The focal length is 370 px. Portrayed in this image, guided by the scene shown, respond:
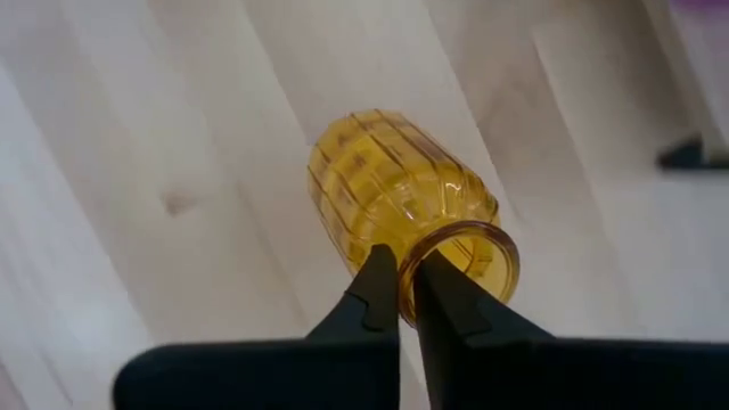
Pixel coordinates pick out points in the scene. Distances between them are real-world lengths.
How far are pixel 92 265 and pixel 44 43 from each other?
13.2 centimetres

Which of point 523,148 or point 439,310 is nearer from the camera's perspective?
point 439,310

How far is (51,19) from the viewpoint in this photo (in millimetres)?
212

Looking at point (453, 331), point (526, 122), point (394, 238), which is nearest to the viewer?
point (453, 331)

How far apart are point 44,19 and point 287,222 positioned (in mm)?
181

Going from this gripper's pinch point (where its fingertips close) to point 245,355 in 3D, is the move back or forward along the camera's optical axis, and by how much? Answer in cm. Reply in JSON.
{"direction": "back", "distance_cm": 7.3}

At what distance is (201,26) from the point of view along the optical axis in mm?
210

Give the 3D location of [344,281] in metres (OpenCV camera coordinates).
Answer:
(-0.011, 0.045, 0.222)

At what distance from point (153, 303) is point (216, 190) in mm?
81

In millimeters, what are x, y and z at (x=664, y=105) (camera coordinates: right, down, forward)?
(170, -57, 208)

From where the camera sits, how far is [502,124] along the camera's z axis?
211 mm

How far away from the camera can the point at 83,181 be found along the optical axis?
0.220 meters

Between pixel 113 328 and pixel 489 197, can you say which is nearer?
pixel 489 197

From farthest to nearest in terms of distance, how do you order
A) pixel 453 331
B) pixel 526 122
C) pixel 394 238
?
pixel 526 122
pixel 394 238
pixel 453 331

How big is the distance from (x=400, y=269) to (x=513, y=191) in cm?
14.6

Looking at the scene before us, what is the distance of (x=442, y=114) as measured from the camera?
0.211m

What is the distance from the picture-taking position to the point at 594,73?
0.679 feet

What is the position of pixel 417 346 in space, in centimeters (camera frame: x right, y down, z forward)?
(3.3, 8.5, 22.4)

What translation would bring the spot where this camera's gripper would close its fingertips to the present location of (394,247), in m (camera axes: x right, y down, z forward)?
(-0.002, -0.007, -0.004)

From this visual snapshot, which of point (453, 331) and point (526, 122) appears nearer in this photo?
point (453, 331)

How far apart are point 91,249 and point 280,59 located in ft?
0.531

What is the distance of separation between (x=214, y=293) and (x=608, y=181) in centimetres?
24.1

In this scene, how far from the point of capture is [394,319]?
6.6 centimetres

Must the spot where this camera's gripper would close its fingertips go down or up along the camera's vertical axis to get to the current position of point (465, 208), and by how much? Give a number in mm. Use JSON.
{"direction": "up", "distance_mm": 18}

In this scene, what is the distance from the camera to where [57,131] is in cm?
21.7

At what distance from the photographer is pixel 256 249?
0.221m

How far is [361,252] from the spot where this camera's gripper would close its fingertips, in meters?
0.013
